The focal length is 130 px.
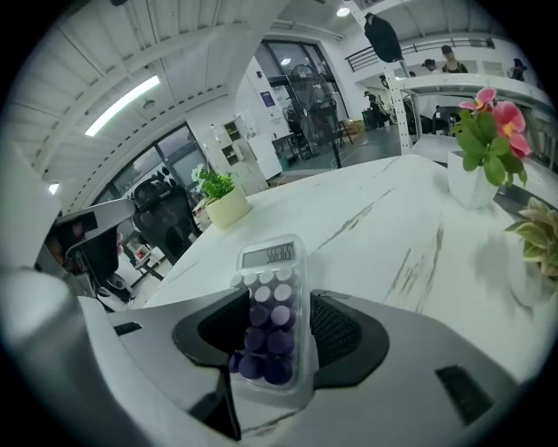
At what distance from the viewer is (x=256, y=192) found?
3.126 metres

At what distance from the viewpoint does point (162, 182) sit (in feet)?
2.319

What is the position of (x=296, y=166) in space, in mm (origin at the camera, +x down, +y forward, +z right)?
(-1395, 2957, 381)

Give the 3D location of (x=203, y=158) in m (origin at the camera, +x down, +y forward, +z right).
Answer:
(-1.664, 2.806, -1.932)

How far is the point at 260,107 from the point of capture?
2.722 meters

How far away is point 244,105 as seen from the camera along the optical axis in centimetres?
255.4

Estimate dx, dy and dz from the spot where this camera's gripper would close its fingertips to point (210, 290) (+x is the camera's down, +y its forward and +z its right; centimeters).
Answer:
(5.0, 7.4, -10.4)

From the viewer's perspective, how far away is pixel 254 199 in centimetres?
42.8

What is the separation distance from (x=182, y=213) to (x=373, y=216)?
115.2 cm

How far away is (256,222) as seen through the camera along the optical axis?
11.54 inches

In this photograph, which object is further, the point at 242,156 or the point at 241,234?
the point at 242,156

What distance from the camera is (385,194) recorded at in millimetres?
183

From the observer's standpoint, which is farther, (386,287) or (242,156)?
(242,156)

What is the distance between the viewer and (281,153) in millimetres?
3307

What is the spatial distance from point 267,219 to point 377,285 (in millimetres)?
229

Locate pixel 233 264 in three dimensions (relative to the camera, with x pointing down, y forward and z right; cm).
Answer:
(6.6, 21.1, -8.1)

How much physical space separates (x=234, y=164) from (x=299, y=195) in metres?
2.897

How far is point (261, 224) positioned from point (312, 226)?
0.385 ft

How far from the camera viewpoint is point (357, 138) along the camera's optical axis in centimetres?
305.8

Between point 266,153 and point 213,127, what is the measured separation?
129.9cm

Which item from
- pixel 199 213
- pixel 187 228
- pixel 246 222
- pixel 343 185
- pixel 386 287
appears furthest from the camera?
pixel 199 213

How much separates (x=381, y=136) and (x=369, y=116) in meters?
2.444

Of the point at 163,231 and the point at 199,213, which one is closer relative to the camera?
the point at 163,231

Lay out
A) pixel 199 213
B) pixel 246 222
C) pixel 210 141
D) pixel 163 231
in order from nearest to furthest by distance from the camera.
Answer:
pixel 246 222
pixel 163 231
pixel 210 141
pixel 199 213

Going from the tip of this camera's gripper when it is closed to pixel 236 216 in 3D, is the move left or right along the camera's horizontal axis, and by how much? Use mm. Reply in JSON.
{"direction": "left", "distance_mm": 113}

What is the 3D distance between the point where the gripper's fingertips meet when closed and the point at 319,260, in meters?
0.069

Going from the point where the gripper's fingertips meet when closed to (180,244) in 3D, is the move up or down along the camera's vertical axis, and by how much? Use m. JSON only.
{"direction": "down", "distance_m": 0.094}
